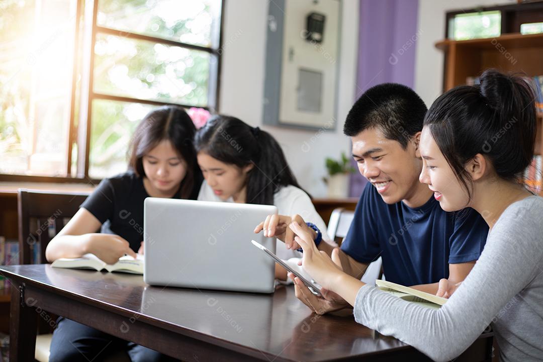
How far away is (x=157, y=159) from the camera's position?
2084 mm

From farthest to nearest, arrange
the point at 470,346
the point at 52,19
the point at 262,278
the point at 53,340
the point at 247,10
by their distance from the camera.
the point at 247,10 → the point at 52,19 → the point at 53,340 → the point at 262,278 → the point at 470,346

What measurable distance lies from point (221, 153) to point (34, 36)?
1.71 metres

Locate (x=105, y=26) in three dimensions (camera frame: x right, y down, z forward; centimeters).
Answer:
(-96, -90, 337)

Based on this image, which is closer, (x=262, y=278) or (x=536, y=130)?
(x=536, y=130)

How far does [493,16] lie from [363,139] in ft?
9.77

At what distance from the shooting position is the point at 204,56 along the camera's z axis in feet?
12.5

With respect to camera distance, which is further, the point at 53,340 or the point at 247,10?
the point at 247,10

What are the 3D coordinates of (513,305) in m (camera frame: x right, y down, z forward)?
(0.47, 0.24, 1.13)

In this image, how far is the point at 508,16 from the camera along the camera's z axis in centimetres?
380

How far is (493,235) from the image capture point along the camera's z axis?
1.04m

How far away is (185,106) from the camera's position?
3738 mm

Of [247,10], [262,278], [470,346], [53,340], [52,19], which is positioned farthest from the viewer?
[247,10]

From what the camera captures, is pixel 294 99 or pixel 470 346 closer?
pixel 470 346

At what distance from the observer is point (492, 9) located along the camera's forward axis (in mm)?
3836

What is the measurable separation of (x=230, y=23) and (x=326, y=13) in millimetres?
809

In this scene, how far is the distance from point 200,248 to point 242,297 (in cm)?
16

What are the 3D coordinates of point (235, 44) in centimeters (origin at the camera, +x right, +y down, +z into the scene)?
(-24, -90, 383)

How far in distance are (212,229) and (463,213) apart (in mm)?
585

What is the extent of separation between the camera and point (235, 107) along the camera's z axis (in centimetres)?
384

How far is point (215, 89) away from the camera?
12.4 feet

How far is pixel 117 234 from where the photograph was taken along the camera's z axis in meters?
2.12

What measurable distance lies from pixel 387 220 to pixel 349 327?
21.4 inches
